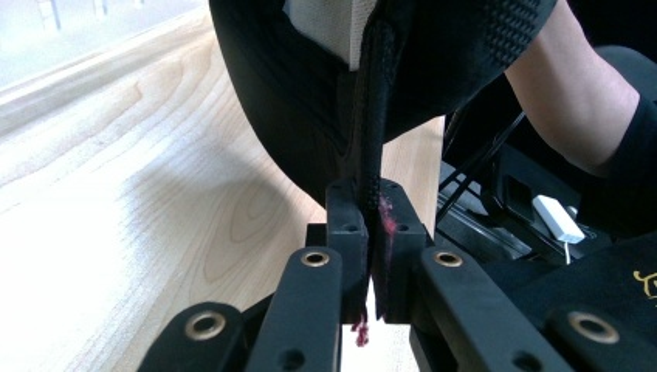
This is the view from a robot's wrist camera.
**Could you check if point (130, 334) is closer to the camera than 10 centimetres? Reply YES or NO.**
NO.

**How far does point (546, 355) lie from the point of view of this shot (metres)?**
Approximately 0.048 metres.

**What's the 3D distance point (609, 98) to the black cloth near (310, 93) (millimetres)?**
Approximately 320 millimetres.

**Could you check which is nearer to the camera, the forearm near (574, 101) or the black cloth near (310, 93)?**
The black cloth.

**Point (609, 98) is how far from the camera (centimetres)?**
Approximately 30.2 centimetres.

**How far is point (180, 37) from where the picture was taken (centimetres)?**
Approximately 31.3 centimetres.

